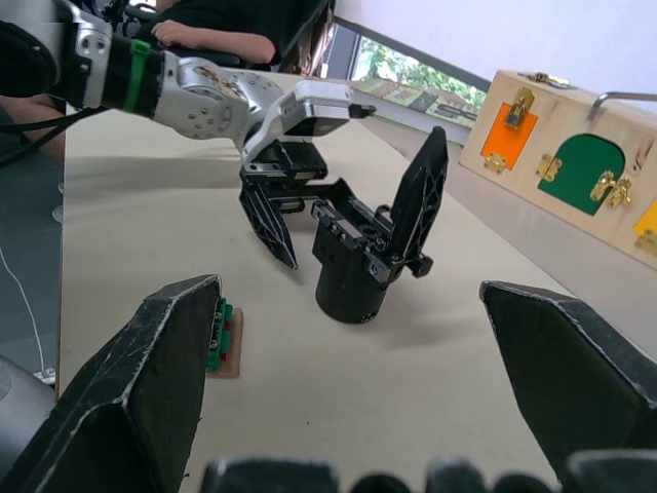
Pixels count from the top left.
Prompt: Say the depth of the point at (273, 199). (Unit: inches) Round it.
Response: The depth is 12 in.

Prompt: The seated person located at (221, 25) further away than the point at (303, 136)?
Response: yes

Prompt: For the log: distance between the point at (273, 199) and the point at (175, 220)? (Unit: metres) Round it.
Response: About 0.09 m apart.

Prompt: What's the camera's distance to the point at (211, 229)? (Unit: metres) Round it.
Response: That's 0.32 m.

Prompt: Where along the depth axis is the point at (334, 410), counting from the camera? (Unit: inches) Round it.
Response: I'd say 8 in.

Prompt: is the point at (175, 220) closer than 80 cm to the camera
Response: yes

